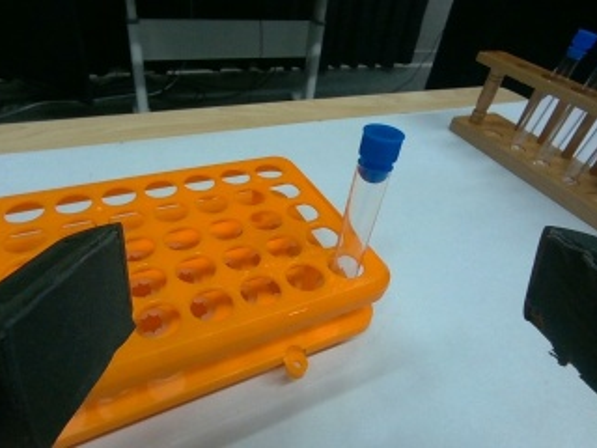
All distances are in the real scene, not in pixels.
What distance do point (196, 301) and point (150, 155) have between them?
0.208 metres

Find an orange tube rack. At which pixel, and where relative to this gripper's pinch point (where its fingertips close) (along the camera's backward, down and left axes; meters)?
[174,271], offset (-0.067, 0.014, 0.063)

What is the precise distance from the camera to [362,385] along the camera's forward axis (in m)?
0.203

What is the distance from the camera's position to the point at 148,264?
0.599 ft

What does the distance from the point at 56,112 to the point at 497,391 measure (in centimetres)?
188.7

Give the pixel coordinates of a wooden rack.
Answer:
(583, 140)

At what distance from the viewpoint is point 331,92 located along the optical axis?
217.2 cm

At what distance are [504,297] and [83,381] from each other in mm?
260

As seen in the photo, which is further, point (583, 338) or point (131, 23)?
point (131, 23)

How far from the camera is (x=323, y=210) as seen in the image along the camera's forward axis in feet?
0.759

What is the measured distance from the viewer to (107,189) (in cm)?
22.1

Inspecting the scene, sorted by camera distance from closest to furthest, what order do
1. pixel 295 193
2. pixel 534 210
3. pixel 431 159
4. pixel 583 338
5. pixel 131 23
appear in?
1. pixel 583 338
2. pixel 295 193
3. pixel 534 210
4. pixel 431 159
5. pixel 131 23

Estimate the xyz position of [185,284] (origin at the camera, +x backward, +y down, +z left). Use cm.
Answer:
(-17.6, 2.6, 4.9)

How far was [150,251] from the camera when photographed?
0.631 feet

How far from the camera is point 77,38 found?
1340 mm

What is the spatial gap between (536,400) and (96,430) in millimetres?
209

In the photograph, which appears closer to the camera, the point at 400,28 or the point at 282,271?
the point at 282,271

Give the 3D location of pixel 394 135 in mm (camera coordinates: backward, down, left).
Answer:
(-157, -34, -37)

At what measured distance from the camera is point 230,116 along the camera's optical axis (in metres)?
0.463
